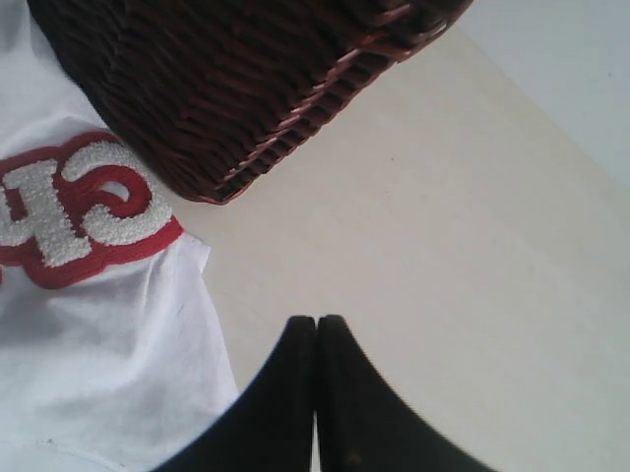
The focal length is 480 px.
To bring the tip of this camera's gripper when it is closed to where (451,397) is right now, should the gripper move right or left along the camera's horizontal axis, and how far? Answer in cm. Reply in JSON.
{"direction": "right", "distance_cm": 10.8}

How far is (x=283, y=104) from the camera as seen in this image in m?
0.210

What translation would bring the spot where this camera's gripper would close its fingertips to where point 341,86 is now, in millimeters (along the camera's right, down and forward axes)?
(10, -89, 84)

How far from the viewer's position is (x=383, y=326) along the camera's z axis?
0.377 m

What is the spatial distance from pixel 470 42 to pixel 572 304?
29.0cm

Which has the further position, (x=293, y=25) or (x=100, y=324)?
(x=100, y=324)

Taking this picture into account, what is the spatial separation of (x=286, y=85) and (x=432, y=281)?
0.867ft

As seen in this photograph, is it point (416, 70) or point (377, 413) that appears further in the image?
point (416, 70)

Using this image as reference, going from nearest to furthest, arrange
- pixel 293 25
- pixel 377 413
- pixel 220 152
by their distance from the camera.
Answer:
pixel 377 413
pixel 293 25
pixel 220 152

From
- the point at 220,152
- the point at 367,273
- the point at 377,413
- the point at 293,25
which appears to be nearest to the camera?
the point at 377,413

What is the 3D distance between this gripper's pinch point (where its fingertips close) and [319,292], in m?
0.240

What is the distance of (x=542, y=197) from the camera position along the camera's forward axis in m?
0.512

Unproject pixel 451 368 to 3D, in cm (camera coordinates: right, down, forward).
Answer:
(11.2, 12.2, 39.7)

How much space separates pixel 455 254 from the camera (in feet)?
1.417

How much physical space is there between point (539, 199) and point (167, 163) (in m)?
0.387

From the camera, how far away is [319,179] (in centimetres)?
38.6

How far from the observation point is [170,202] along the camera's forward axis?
0.325 meters

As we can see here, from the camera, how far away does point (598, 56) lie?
0.474 metres

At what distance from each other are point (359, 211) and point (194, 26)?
0.229m

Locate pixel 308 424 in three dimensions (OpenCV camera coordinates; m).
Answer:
(-0.001, 0.032, 0.075)

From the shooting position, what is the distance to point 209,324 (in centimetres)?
31.5

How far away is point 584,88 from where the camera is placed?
50.7cm

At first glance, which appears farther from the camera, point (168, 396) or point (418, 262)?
point (418, 262)

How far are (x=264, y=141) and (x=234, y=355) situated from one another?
0.153 meters

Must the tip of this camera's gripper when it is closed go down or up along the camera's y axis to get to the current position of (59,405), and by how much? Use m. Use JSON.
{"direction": "down", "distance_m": 0.068}

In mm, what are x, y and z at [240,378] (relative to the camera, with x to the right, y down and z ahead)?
(-47, 104, 316)

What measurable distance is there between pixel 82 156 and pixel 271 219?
13.0cm
